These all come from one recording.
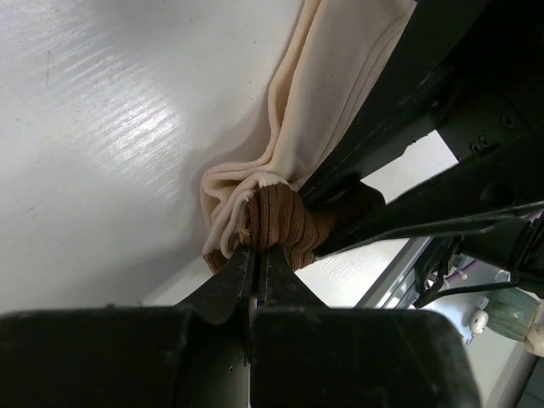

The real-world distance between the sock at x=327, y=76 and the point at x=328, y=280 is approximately 0.140 meters.
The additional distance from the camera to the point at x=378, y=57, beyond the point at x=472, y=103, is 0.037 meters.
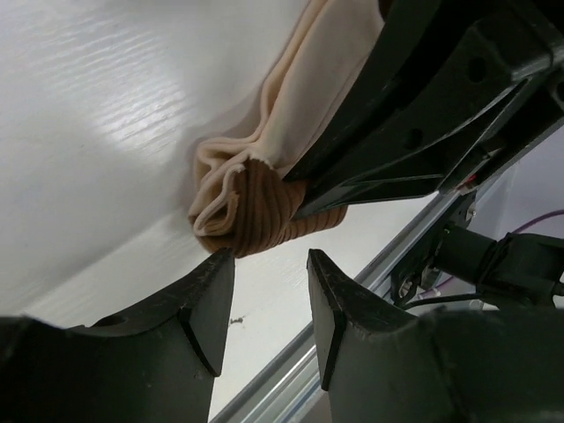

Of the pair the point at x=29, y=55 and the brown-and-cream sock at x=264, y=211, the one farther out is the brown-and-cream sock at x=264, y=211.
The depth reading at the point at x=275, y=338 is 0.276 meters.
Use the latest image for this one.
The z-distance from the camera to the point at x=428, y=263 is 0.438 meters.
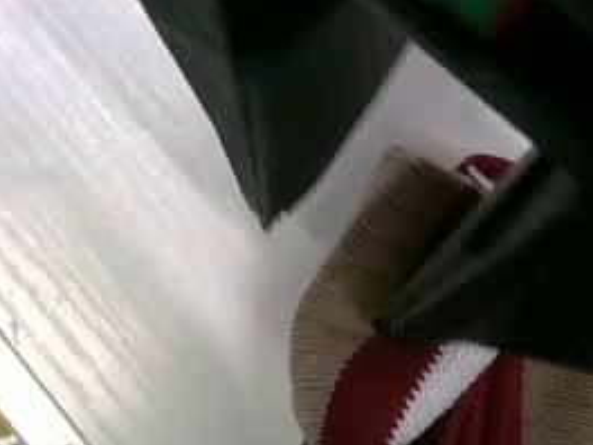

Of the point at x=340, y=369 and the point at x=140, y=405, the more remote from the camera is the point at x=140, y=405.
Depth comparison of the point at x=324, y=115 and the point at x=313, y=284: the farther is the point at x=313, y=284.
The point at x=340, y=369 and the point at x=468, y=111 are 0.057 meters apart.
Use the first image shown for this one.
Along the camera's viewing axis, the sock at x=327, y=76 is 0.153 meters out.
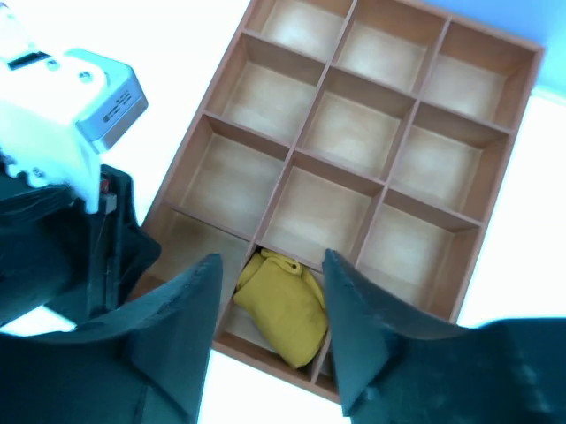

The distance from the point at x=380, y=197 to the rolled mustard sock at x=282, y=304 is 0.117 meters.
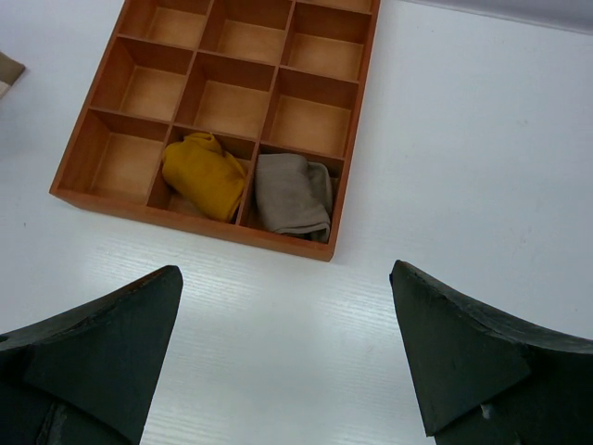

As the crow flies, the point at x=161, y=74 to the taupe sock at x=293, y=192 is 0.219 meters.
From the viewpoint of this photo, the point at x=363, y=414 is 0.324 meters away.
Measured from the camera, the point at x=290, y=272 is 0.354 meters away.
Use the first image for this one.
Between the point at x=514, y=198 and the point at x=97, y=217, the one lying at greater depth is the point at x=97, y=217.
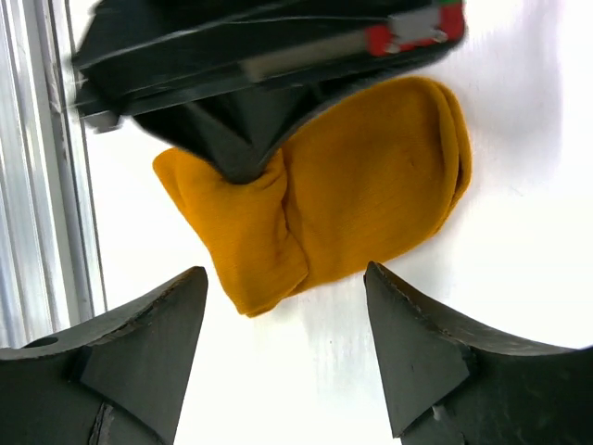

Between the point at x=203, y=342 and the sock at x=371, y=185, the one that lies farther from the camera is the point at x=203, y=342.
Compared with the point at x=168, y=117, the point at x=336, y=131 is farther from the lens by 0.048 meters.
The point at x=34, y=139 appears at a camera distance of 0.254 meters.
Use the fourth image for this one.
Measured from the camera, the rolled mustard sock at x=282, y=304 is 0.271 meters away.
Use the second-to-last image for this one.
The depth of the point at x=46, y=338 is 0.077 meters.
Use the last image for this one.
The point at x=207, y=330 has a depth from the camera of 0.228 meters.
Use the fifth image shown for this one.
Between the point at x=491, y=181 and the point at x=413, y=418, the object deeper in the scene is the point at x=491, y=181.
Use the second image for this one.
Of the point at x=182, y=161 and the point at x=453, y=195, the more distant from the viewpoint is the point at x=453, y=195.
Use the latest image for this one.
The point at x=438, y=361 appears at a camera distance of 0.072 meters.
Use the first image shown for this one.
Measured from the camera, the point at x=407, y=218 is 0.112 meters away.
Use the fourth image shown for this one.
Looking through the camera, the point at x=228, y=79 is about 0.324 meters away.
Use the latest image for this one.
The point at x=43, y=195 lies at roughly 0.258 meters from the camera.
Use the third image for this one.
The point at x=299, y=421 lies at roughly 0.132 meters from the camera.
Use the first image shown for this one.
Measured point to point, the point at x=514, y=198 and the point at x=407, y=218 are 0.031 meters apart.
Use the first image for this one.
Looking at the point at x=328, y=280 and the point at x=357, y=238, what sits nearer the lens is the point at x=357, y=238.
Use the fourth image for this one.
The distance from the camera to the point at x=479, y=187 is 0.310 meters.
